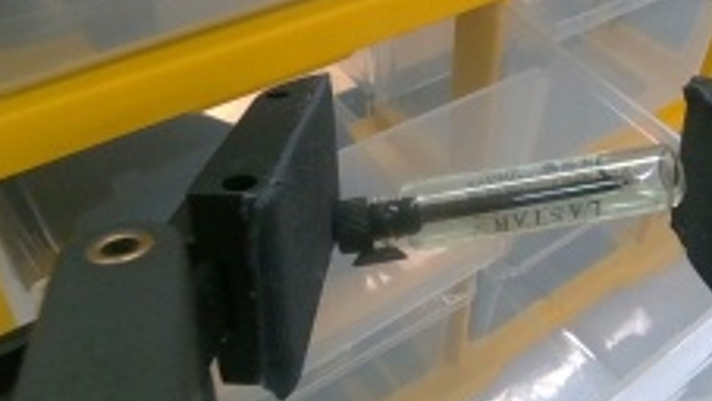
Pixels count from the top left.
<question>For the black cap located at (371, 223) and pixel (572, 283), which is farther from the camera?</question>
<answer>It's pixel (572, 283).</answer>
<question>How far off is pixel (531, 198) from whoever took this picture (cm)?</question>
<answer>Estimated at 9.0 cm.</answer>
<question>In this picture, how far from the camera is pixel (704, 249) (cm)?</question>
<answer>Somewhere near 9.5 cm.</answer>
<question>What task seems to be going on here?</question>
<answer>Gripping a small glass vial</answer>
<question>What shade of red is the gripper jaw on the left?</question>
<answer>The jaw on the left isn't red; it is black.</answer>
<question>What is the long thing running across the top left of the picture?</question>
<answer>It is a yellow bar that looks like part of a rack or frame.</answer>
